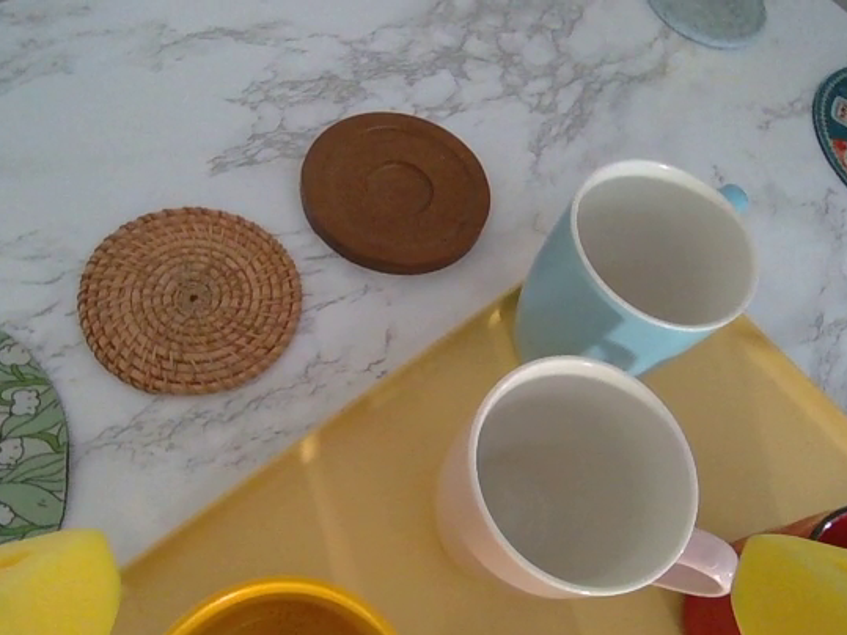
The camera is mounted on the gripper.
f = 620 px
**Question:** After the wrist spins the camera 360 degrees about its viewing axis, where does the woven straw coaster at (189, 300) appear, left or right? Format: JSON
**Answer:** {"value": "left"}

**Question:** Would the NumPy slice img[:, img.shape[1] // 2:] include the part of the woven straw coaster at (189, 300)? Format: JSON
**Answer:** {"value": "no"}

